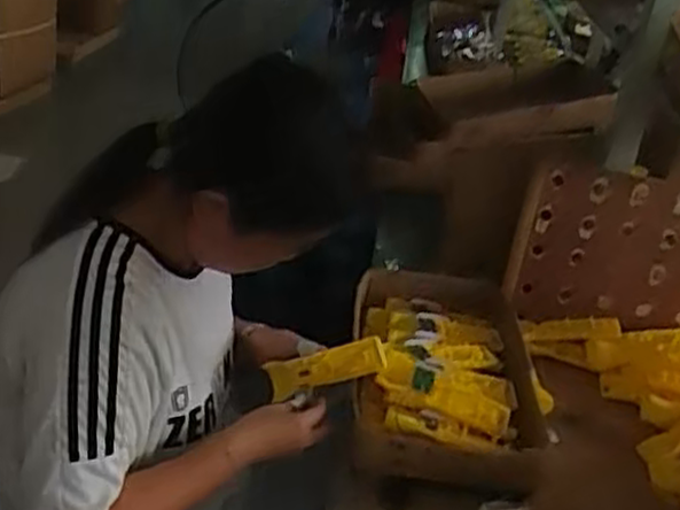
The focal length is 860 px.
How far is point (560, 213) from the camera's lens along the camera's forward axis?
1.38 metres

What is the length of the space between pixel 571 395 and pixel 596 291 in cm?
20.4

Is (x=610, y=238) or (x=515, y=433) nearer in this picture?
(x=515, y=433)

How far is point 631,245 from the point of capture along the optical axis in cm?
139.0

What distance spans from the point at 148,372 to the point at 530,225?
2.327ft

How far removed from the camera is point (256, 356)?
46.07 inches

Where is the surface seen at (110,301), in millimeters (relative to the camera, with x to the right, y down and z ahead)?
(-241, 49, 890)

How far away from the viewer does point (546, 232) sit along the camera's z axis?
4.543 ft

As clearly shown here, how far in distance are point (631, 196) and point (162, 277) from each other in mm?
781

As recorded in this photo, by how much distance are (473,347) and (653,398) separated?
26.0cm

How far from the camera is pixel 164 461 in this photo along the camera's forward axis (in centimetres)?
97.7

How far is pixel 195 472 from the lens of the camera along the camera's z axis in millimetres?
948

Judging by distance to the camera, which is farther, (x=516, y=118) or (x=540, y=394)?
(x=516, y=118)

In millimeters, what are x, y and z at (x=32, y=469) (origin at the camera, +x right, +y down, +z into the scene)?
(-325, 226, 900)

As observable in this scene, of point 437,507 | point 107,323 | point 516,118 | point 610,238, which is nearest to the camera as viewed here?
point 107,323

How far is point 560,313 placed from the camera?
142.6cm

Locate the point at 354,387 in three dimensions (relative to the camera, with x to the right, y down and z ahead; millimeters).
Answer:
(17, 165, 1091)

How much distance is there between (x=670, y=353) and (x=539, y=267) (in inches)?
8.82

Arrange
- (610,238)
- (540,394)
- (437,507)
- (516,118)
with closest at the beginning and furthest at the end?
1. (437,507)
2. (540,394)
3. (610,238)
4. (516,118)

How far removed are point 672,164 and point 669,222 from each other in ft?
0.30

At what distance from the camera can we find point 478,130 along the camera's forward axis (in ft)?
6.28

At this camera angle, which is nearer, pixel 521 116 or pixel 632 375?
pixel 632 375

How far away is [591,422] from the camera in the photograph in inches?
49.18
